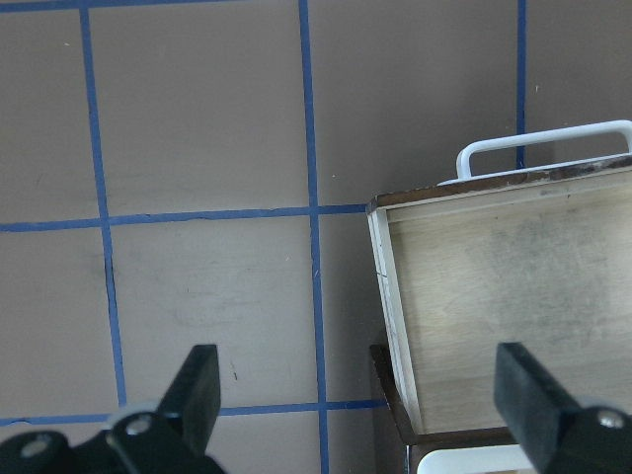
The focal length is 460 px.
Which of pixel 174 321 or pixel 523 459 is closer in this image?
pixel 523 459

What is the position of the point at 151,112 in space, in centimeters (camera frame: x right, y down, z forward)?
(-19.3, -13.9, 51.6)

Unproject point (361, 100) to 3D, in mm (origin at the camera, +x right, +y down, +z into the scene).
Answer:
(43, -153, 520)

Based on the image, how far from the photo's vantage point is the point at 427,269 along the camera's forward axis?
0.430 metres

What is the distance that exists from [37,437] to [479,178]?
13.39 inches

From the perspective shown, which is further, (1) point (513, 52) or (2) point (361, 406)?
(2) point (361, 406)

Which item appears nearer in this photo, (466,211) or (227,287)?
(466,211)

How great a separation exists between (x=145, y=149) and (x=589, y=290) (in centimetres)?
48.1

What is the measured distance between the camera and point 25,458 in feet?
0.289

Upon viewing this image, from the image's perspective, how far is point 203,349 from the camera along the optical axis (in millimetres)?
140

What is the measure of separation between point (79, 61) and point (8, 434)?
449 mm

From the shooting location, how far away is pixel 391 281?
38.6 centimetres

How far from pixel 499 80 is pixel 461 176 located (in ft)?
0.638

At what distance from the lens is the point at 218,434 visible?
560mm

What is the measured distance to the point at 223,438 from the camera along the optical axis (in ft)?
1.839

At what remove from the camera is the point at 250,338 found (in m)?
0.548

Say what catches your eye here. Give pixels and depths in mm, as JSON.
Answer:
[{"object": "drawer", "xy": [504, 297], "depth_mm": 429}]

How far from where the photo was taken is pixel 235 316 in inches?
21.43
